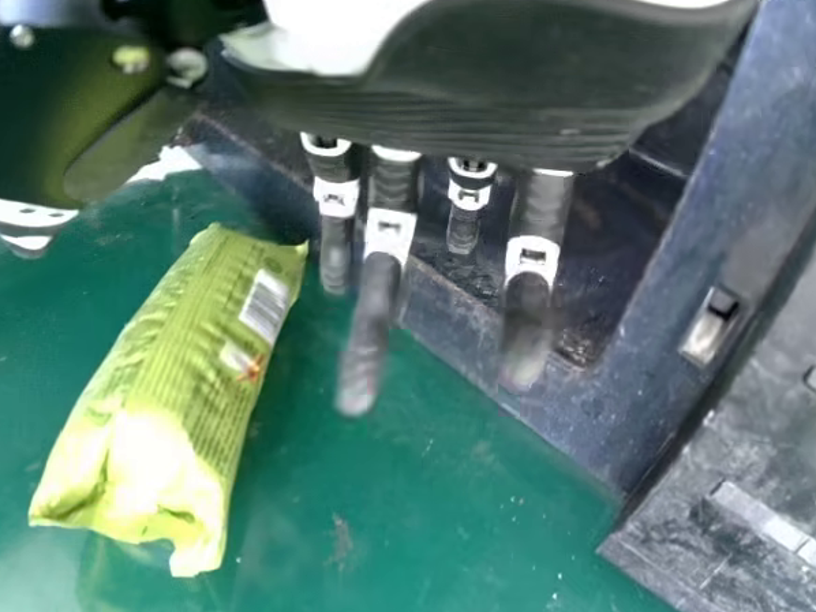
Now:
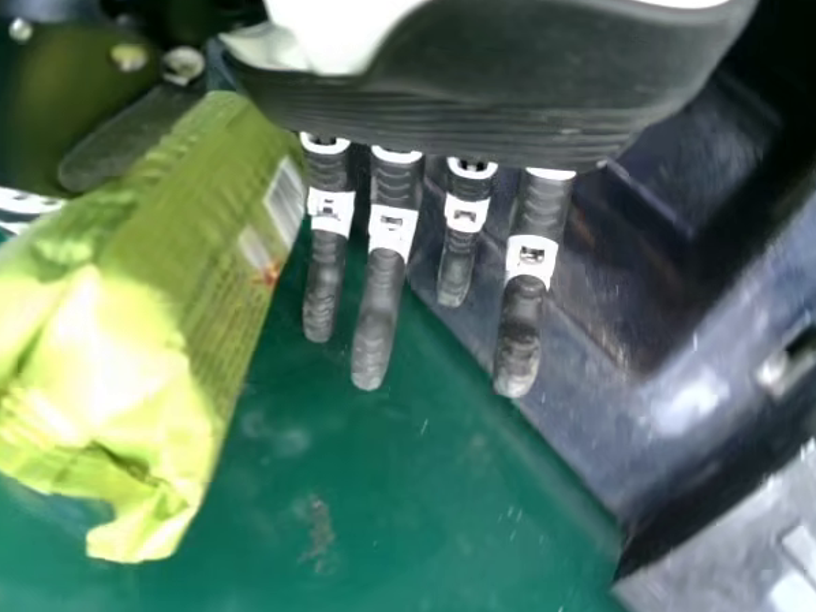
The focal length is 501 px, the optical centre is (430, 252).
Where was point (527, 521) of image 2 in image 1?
[526, 505]
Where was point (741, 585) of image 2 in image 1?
[696, 538]
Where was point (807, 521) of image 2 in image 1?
[730, 477]
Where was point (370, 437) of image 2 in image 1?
[381, 464]
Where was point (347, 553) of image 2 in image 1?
[365, 553]
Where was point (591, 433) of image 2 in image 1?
[568, 421]
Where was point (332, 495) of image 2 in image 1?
[351, 512]
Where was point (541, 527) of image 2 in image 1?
[540, 508]
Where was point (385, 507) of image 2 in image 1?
[394, 514]
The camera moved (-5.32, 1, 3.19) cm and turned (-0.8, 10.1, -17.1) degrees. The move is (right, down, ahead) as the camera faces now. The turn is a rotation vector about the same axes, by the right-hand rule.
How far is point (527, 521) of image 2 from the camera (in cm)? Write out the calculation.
Same point in image 1: (526, 505)
Lens distortion: too large to triangulate
Depth: about 14.1 cm
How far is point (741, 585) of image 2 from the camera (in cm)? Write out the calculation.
Same point in image 1: (696, 538)
Lens distortion: too large to triangulate
Depth: about 9.6 cm
